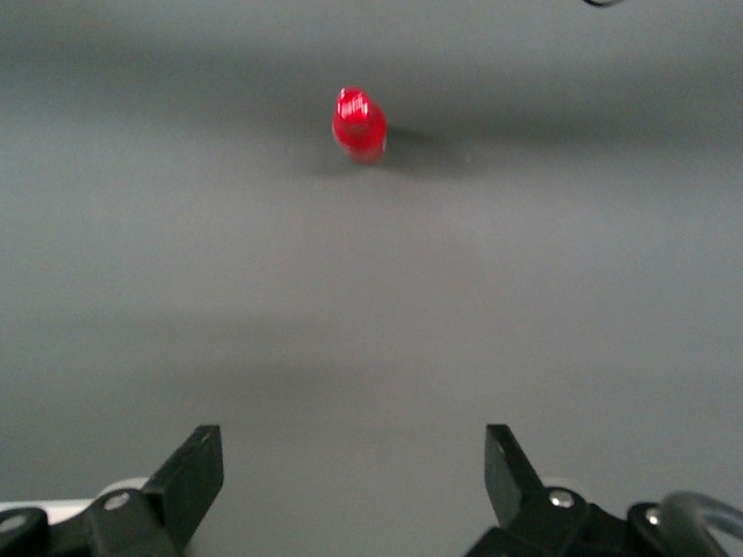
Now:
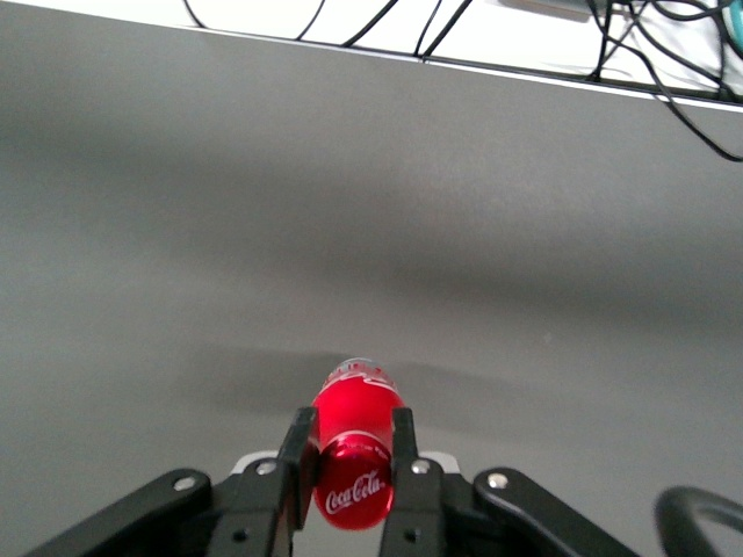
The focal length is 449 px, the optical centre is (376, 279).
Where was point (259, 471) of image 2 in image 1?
on the gripper
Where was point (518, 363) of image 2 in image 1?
[440, 179]
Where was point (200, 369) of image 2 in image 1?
[218, 207]
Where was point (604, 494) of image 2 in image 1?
[510, 267]
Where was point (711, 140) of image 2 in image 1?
out of view
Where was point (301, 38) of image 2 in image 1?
out of view
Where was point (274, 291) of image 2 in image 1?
[262, 145]
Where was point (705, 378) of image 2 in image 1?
[577, 177]
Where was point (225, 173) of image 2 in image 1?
[217, 63]
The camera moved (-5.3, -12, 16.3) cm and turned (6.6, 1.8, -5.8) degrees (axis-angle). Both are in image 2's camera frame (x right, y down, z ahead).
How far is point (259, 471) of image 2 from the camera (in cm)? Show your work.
Match in image 1: it moves with the camera, so can't triangulate
Depth by eye ≈ 10.9 cm
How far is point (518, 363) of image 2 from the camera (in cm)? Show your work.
Match in image 1: (440, 179)
Lens distortion: small
With the camera's turn undone = (440, 179) rotated by (-6.6, -1.8, 5.8) degrees = (432, 238)
Shift in y = 238 − 363 = -125 px
Pixels from centre = 238 − 279 = -41 px
Depth = (focal length × move down − pixels from centre × move ahead) ÷ shift = (449 × (-12) − (-41) × 16.3) ÷ (-125) = (-5388 − (-668.3)) ÷ (-125) = -4719.7 ÷ (-125) = 37.8 cm
